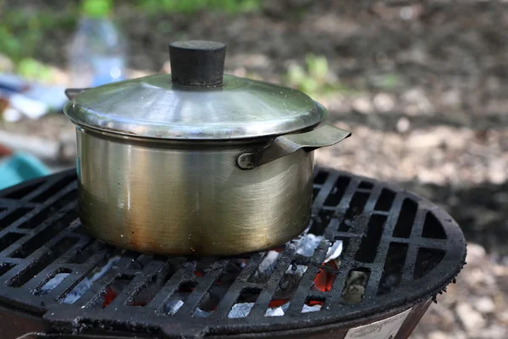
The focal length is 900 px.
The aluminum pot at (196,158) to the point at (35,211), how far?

9.6 inches.

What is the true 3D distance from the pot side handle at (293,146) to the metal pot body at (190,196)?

3.7 inches.

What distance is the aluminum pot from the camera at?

27.7 inches.

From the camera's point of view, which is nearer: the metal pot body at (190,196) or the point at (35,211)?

The metal pot body at (190,196).

